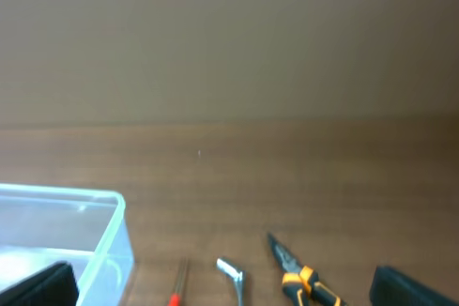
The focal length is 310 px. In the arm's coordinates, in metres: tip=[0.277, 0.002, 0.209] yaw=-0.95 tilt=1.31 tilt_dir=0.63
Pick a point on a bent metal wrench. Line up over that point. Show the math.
Bent metal wrench: pixel (241, 303)
Going straight down, the gripper lands: below the picture
Error right in the picture ≈ 0.010 m
Error up in the picture ≈ 0.102 m
Picture right, in the arm's axes = (cos(yaw), sin(yaw)) = (cos(-0.95), sin(-0.95)) = (0.582, -0.813)
Picture up, in the arm's axes = (-sin(yaw), cos(yaw)) = (0.813, 0.582)
Move = error right × picture right + error up × picture up = 0.010 × (0.582, -0.813) + 0.102 × (0.813, 0.582) = (0.089, 0.051) m
Goal = tip + move = (0.277, 0.002) + (0.089, 0.051) = (0.366, 0.053) m
Distance to move = √(0.089² + 0.051²) = 0.103 m
Lined up already (within 0.02 m)? 0.103 ≥ 0.02, so no
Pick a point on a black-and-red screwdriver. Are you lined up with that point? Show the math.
Black-and-red screwdriver: pixel (173, 302)
Going straight down, the gripper lands: below the picture
Error right in the picture ≈ -0.059 m
Error up in the picture ≈ 0.100 m
Picture right, in the arm's axes = (cos(yaw), sin(yaw)) = (cos(-0.95), sin(-0.95)) = (0.582, -0.813)
Picture up, in the arm's axes = (-sin(yaw), cos(yaw)) = (0.813, 0.582)
Move = error right × picture right + error up × picture up = -0.059 × (0.582, -0.813) + 0.100 × (0.813, 0.582) = (0.047, 0.106) m
Goal = tip + move = (0.277, 0.002) + (0.047, 0.106) = (0.324, 0.108) m
Distance to move = √(0.047² + 0.106²) = 0.116 m
Lined up (within 0.02 m)? 0.116 ≥ 0.02, so no
